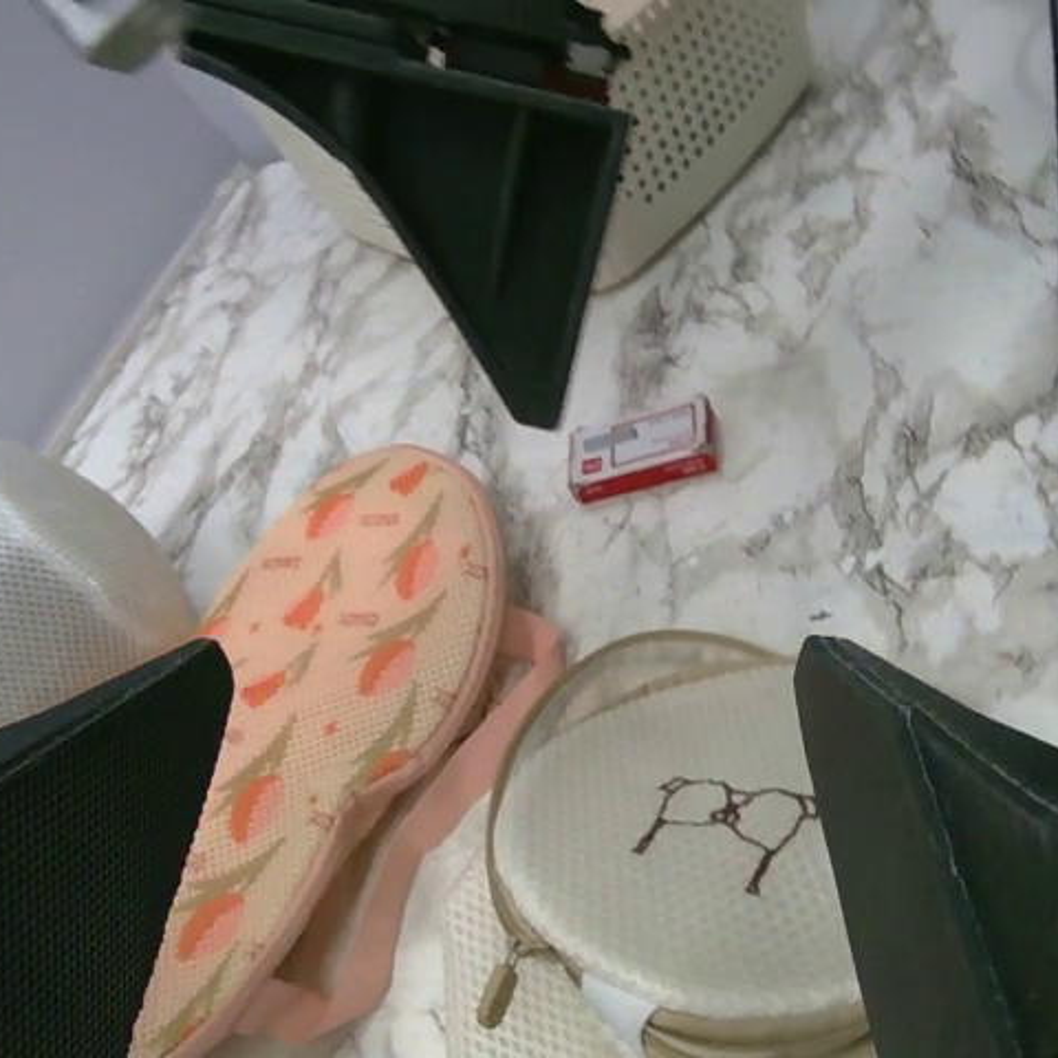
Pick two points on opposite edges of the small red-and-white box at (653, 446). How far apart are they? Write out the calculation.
Physical size ≈ 7.3 cm
Opposite edges: (570, 468), (717, 430)
Size in the image = √((717 - 570)² + (468 - 430)²) = 152 px
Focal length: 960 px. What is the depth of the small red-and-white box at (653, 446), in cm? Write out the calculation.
Distance = focal length × physical size / size in the image = 960 × 7.3 / 152 = 46.1 cm
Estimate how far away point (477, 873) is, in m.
0.341
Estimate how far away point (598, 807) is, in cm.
31.0
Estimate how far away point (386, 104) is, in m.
0.216
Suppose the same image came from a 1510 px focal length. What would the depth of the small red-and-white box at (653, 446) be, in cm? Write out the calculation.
Distance = focal length × physical size / size in the image = 1510 × 7.3 / 152 = 72.5 cm
